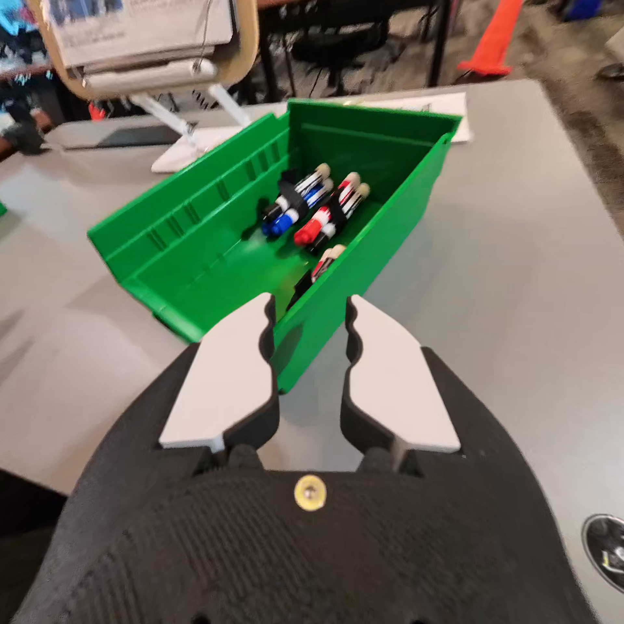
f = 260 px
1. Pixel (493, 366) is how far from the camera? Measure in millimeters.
210 millimeters
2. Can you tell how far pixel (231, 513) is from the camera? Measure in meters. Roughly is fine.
0.05 meters
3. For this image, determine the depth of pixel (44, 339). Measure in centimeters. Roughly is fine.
30 centimeters
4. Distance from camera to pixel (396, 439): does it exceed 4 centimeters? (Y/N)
Y
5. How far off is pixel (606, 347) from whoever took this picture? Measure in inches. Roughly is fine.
8 inches
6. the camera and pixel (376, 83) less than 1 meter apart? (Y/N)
N
